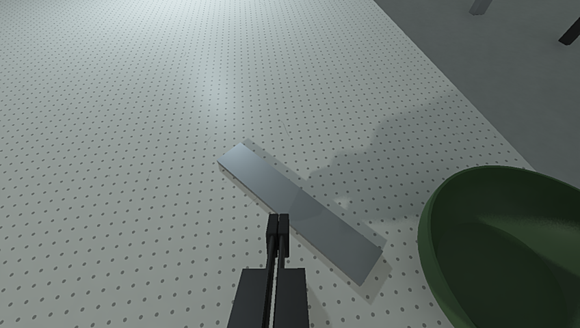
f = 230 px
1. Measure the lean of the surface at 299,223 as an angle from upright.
About 90°
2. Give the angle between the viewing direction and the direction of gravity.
About 36°
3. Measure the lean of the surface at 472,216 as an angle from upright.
About 55°
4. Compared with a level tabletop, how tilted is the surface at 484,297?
About 0°
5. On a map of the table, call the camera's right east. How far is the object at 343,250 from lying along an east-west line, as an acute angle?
About 42°
